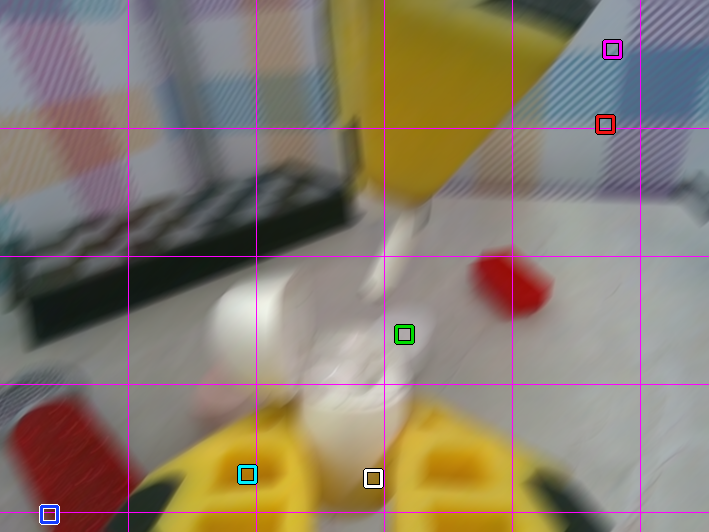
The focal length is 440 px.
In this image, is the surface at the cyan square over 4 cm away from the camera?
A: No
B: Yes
B
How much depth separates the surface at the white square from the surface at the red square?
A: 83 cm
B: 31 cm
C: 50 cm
C
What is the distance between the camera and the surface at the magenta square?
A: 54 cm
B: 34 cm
A
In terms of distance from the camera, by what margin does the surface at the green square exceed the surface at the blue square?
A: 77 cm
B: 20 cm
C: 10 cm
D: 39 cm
C
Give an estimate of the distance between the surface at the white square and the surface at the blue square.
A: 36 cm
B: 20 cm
B
